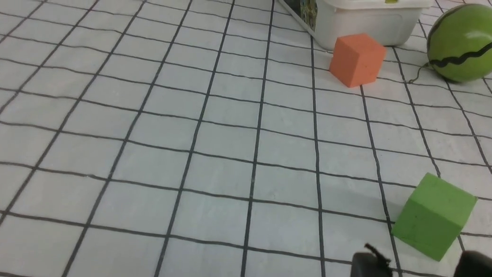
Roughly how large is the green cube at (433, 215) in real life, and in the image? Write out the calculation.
True size ≈ 4.7 cm
Edge pixels: (415, 248), (452, 184)
Size in pixels = √((452 - 415)² + (248 - 184)²) = 74 px
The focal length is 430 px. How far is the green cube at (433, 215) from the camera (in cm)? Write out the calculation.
Depth = focal length × true size / size in pixels = 430 × 4.7 / 74 = 27.3 cm
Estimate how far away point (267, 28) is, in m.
0.477
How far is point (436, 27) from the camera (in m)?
0.433
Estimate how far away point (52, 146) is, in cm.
29.6
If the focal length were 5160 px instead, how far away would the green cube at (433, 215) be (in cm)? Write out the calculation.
Depth = focal length × true size / size in pixels = 5160 × 4.7 / 74 = 327.7 cm
